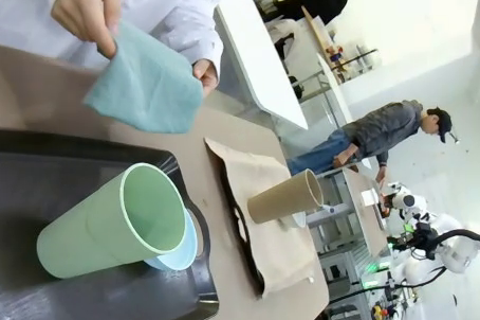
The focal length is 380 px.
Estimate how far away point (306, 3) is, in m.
4.121
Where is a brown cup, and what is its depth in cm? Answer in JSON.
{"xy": [299, 193], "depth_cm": 80.0}
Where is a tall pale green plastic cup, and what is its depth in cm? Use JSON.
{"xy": [104, 233], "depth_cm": 32.8}
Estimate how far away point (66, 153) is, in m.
0.480
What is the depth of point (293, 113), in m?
1.605
